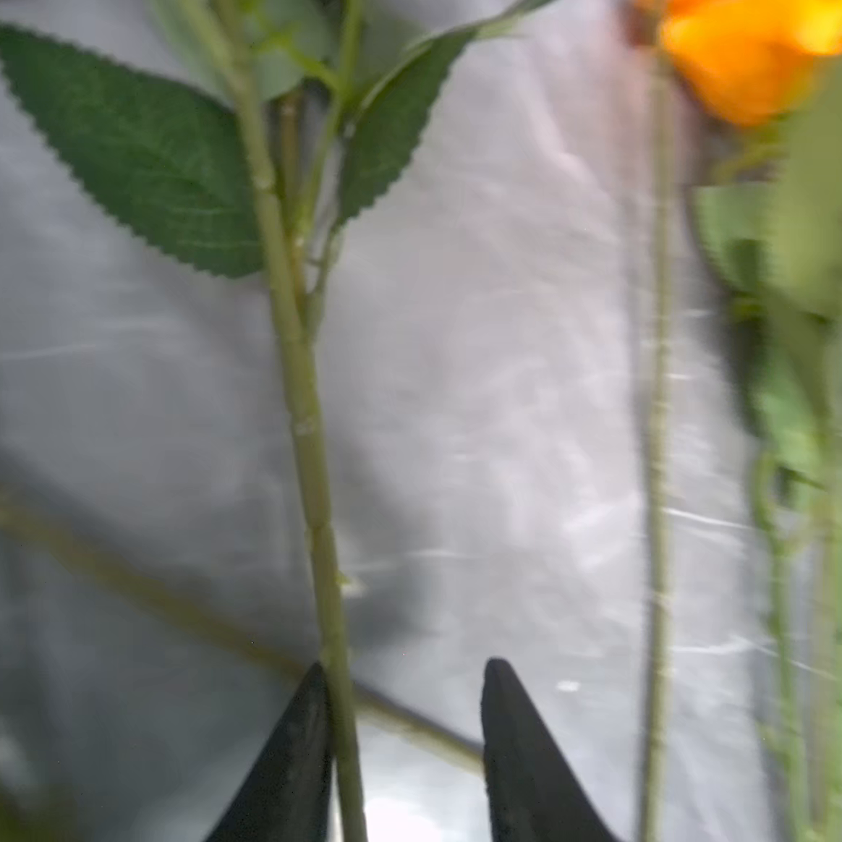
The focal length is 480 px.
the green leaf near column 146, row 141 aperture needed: 1.0 inches.
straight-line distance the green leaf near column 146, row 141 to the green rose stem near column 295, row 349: 1.7 inches.
